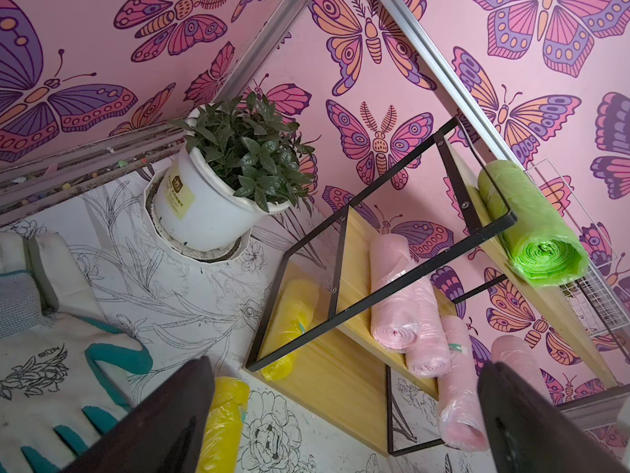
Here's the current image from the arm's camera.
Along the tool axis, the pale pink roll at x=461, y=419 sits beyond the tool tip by 0.138 m.
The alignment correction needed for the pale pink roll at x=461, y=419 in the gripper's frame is 0.124 m to the right and 0.260 m down.
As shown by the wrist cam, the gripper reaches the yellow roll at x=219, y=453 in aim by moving down.
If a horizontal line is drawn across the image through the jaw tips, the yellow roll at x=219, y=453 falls below it.
